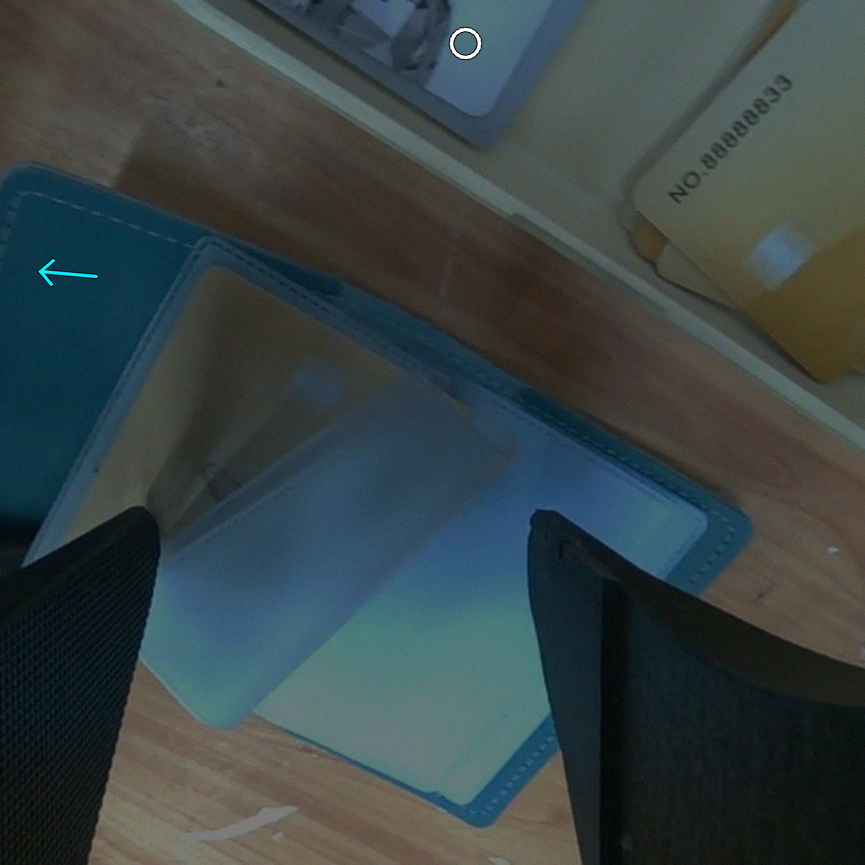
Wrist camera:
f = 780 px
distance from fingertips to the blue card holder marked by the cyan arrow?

It's 70 mm.

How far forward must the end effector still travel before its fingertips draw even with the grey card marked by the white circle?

46 mm.

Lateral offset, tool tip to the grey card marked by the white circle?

Probably 21 mm to the right.

